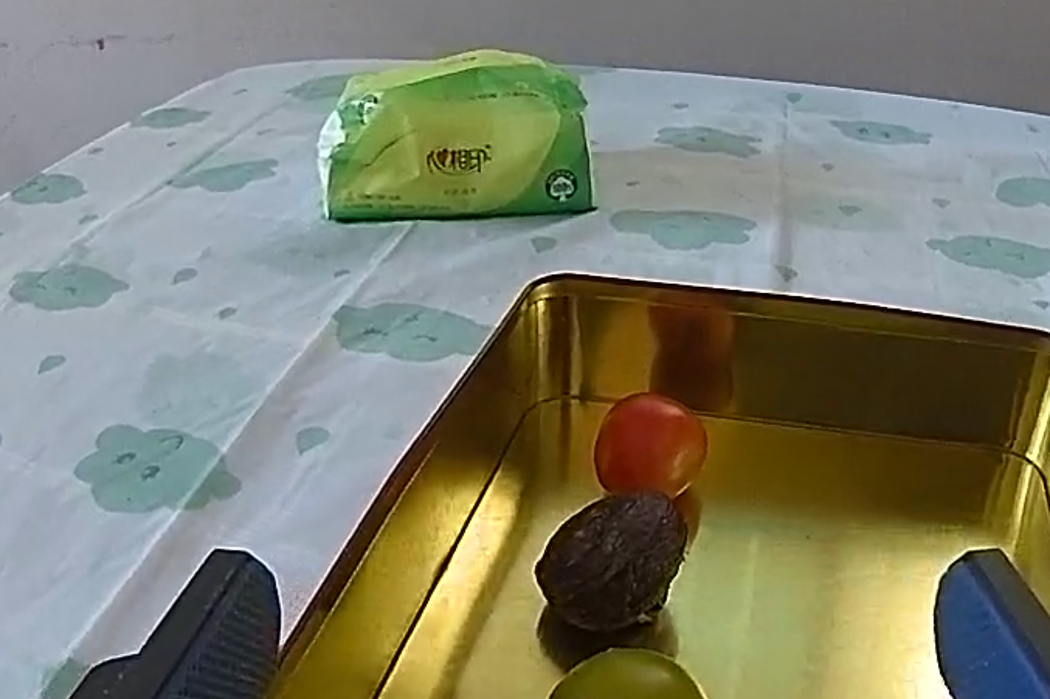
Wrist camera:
Accounting for perspective, the smaller of the dark wrinkled fruit seen at (610,568) and the green tissue pack seen at (462,135) is the dark wrinkled fruit.
In this photo, the way the green tissue pack seen at (462,135) must go, left or right, to reach the red tomato seen at (653,442) is right.
Toward the dark wrinkled fruit seen at (610,568), the red tomato seen at (653,442) must move in the image in this vertical direction: down.
Pushing the dark wrinkled fruit seen at (610,568) to the green tissue pack seen at (462,135) moves it, in depth from the camera, farther
versus the red tomato seen at (653,442), the green tissue pack seen at (462,135) in camera depth: farther
Sliding the red tomato seen at (653,442) over to the green tissue pack seen at (462,135) would move it in the image in this vertical direction: up.
